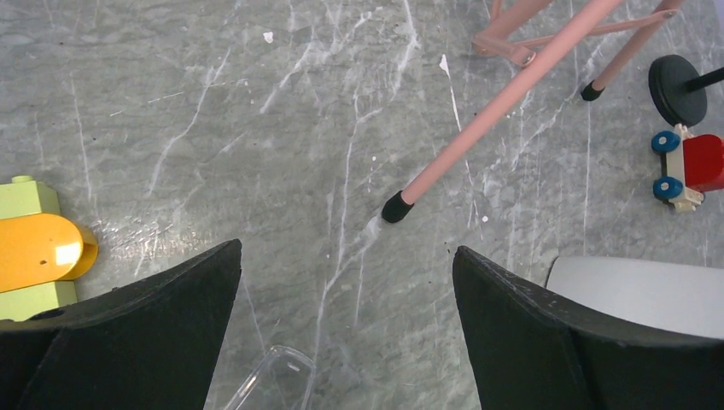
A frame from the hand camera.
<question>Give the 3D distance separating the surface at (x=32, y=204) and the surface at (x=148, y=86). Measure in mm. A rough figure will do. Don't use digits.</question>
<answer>one hundred eleven millimetres</answer>
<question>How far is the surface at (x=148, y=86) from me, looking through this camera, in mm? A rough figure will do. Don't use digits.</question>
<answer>two hundred sixty-six millimetres</answer>
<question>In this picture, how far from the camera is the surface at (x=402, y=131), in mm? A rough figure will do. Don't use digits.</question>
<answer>three hundred forty-three millimetres</answer>
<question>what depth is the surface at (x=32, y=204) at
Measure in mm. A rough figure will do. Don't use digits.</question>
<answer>two hundred three millimetres</answer>
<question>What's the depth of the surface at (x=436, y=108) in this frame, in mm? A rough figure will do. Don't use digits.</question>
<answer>three hundred sixty-three millimetres</answer>
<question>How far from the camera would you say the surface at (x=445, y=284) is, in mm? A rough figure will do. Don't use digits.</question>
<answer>three hundred thirty-three millimetres</answer>
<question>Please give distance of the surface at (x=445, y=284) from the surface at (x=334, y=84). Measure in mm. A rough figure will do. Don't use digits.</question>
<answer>two hundred four millimetres</answer>
